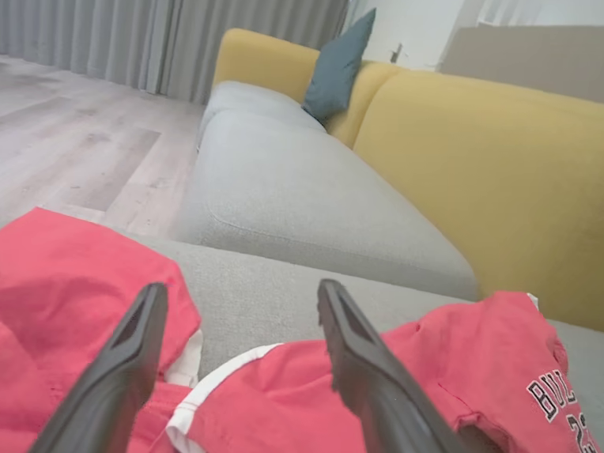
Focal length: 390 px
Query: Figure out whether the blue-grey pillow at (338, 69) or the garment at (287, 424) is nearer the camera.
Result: The garment
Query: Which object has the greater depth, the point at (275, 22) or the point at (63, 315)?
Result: The point at (275, 22)
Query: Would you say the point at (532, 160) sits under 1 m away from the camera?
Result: Yes
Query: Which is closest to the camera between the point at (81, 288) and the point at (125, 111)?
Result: The point at (81, 288)
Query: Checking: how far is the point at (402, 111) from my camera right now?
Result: 1.38 m
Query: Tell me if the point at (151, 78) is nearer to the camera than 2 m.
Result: No
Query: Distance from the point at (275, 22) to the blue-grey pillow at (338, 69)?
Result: 1.89 m
